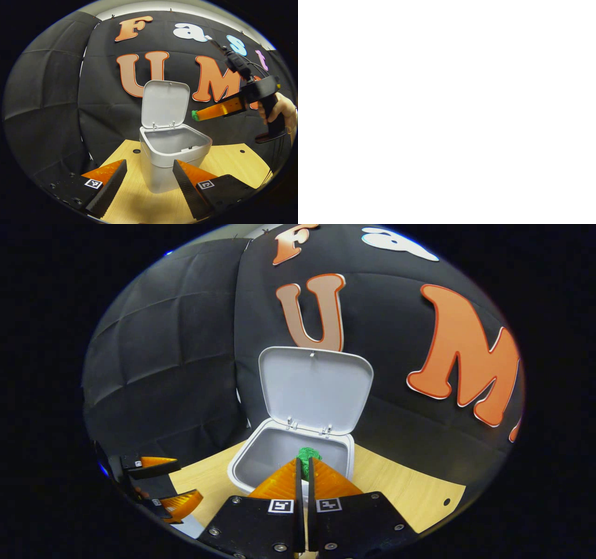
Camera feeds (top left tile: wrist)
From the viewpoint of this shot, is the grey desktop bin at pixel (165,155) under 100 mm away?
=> no
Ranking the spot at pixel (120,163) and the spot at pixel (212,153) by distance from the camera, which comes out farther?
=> the spot at pixel (212,153)
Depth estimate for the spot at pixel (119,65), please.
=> roughly 555 mm
